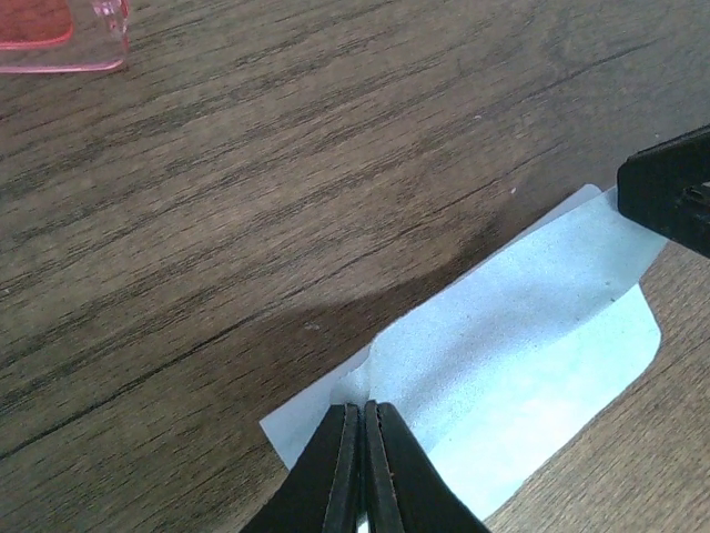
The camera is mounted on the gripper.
[request] From the camera, how far is the spot at x=189, y=433 in mm?
[reply] 115 millimetres
[request] So how far away from us is the spot at x=250, y=18 in this picture in mm?
[reply] 132 millimetres
[request] The spot at x=580, y=476 is how far from the camera in mm?
[reply] 145 millimetres
[request] I need the actual distance from the spot at x=352, y=405 to the spot at x=184, y=46, not the on-screen one. Report lengths in mm.
[reply] 112 millimetres
[request] Give me the range from the camera to the spot at x=184, y=46. Report lengths in mm.
[reply] 126 millimetres
